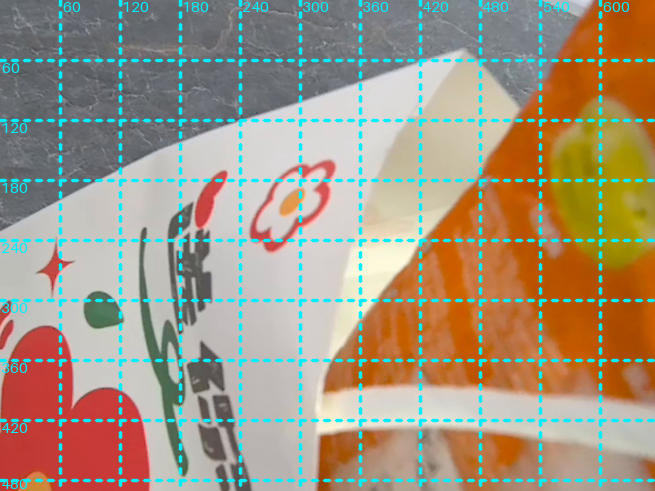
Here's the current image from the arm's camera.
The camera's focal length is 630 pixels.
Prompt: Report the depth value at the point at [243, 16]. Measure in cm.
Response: 48.5 cm.

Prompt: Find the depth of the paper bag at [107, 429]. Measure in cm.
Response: 12.5 cm.

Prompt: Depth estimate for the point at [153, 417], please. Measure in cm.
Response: 11.6 cm.

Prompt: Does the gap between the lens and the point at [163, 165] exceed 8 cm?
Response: Yes.

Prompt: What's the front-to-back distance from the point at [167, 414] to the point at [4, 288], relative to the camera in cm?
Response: 6.5 cm.

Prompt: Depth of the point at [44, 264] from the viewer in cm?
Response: 16.4 cm.

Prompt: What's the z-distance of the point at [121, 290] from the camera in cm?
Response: 13.5 cm.

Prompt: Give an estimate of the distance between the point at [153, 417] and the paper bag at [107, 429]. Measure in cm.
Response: 1.6 cm.

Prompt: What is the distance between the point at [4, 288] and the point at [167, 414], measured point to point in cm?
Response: 9.4 cm.

